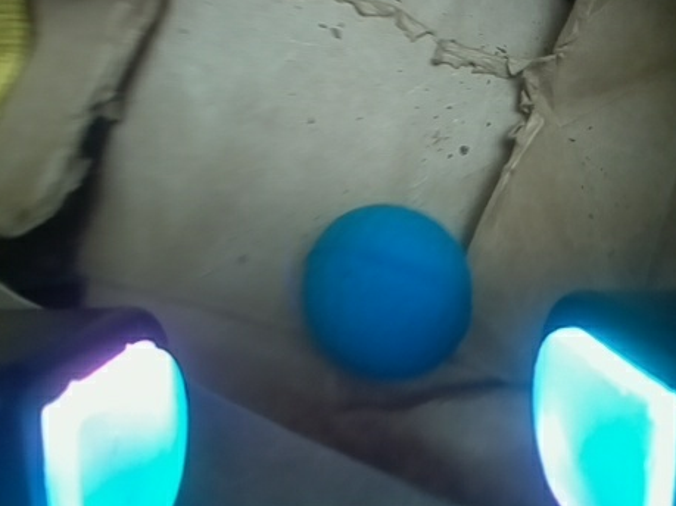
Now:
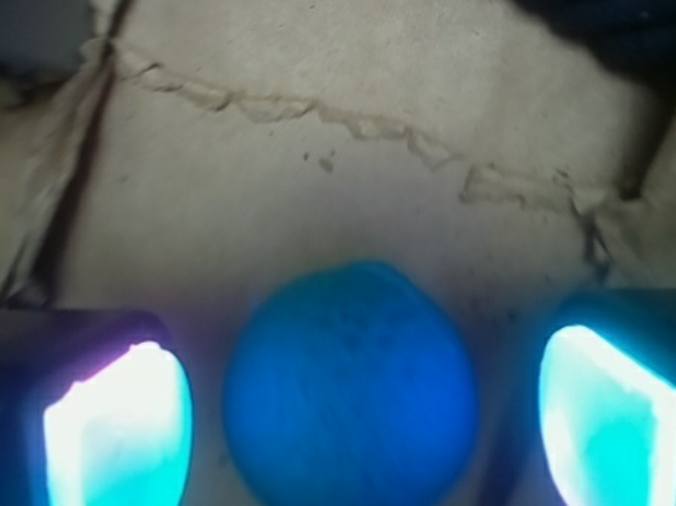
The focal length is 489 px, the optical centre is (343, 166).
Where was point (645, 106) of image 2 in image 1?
[559, 7]
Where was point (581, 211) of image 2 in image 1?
[513, 73]
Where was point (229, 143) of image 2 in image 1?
[267, 11]
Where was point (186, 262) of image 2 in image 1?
[229, 97]
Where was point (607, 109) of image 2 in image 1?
[533, 7]
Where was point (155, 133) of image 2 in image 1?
out of view
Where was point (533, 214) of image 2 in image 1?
[481, 76]
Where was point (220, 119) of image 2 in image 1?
out of view
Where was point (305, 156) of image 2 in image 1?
[321, 25]
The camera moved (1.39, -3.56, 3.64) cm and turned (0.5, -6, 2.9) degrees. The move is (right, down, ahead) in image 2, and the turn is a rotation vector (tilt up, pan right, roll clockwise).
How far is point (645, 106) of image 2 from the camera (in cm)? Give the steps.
Match in image 1: (559, 7)
Lens distortion: too large to triangulate
Depth ≈ 9.3 cm
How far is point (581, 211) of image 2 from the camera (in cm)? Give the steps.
Match in image 1: (513, 73)
Lens distortion: small
With the camera's turn undone = (513, 73) rotated by (-0.5, 6, -2.9) degrees = (567, 63)
Shift in y = 63 - 211 = -148 px
Pixels from centre = 63 - 166 = -103 px
Depth = (focal length · move down - pixels from centre · move ahead) / shift = (489 · (-3.56) - (-103) · 3.64) / (-148) = (-1740.84 - (-374.92)) / (-148) = -1365.92 / (-148) = 9.2 cm
